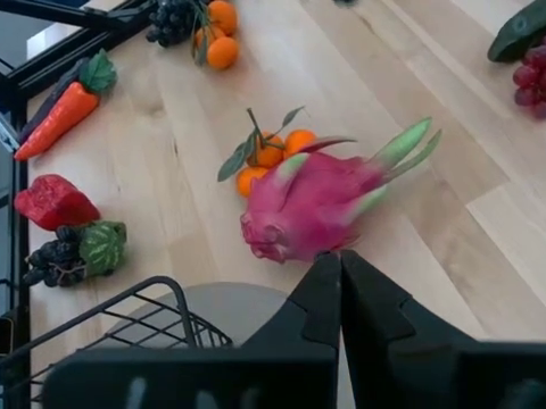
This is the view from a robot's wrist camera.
In this photo, does the point at <471, 233> lie less than 50 centimetres from the point the shot was taken from? Reply YES or NO.
YES

In this photo, does the point at <204, 334> lie less than 18 centimetres from the point the shot was taken from? Reply YES or NO.
NO

In this photo, does the point at <44, 320> lie less than 100 centimetres from the point the shot was taken from? Reply YES or NO.
YES

In this photo, does the point at <24, 231> lie less than 30 centimetres from the point the shot was taken from? Reply YES or NO.
NO

